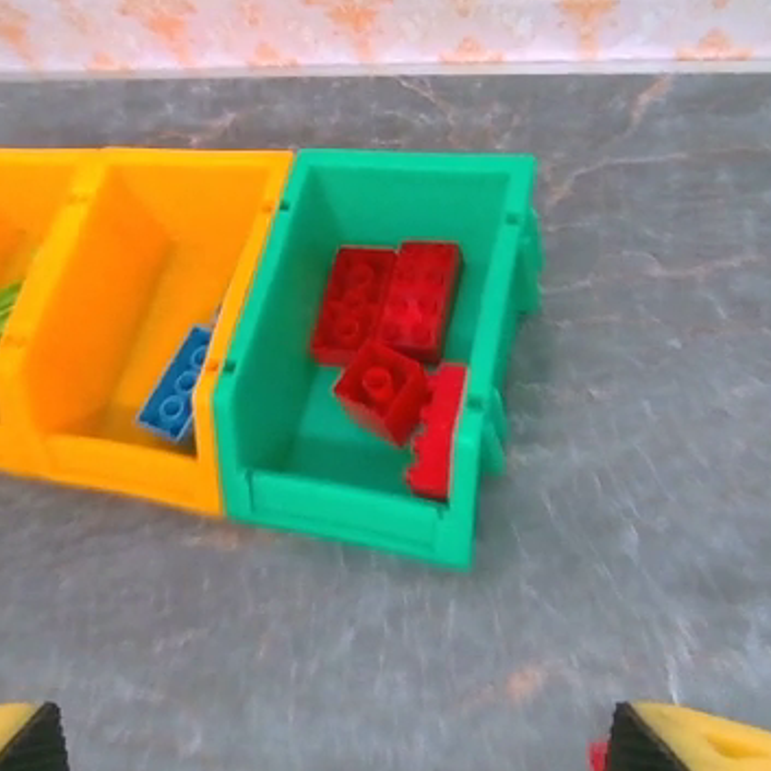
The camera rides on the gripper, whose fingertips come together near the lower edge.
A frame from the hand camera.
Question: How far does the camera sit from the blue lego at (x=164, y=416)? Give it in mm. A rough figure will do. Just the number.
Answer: 454

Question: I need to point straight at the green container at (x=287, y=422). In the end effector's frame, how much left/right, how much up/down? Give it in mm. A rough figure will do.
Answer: left by 23; down by 119

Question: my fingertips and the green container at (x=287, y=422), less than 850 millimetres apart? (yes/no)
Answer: Yes

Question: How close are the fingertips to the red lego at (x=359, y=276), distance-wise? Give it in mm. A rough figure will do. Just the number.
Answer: 379

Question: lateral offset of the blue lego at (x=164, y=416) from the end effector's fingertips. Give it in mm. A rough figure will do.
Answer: left by 89

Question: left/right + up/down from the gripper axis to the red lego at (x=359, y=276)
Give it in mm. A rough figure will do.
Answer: right by 14; down by 58

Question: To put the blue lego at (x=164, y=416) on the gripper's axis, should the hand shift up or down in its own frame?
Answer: down

